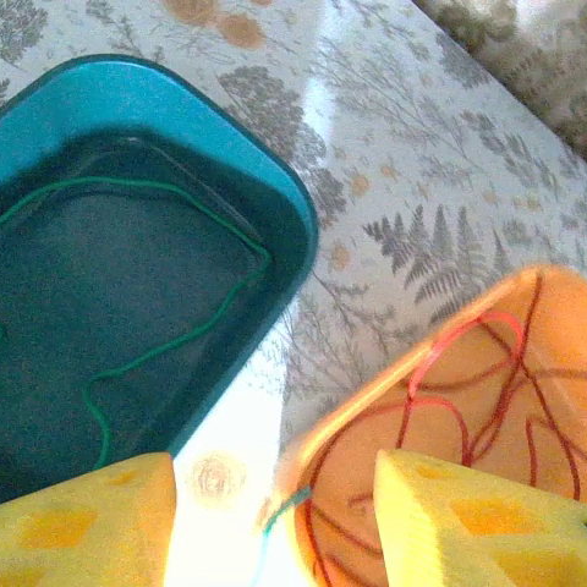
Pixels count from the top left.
Horizontal move in the image needed to bring the orange plastic tub at (586, 363) to the teal bin at (102, 272): left.
Vertical direction of the orange plastic tub at (586, 363) from the teal bin at (102, 272) in the frame: down
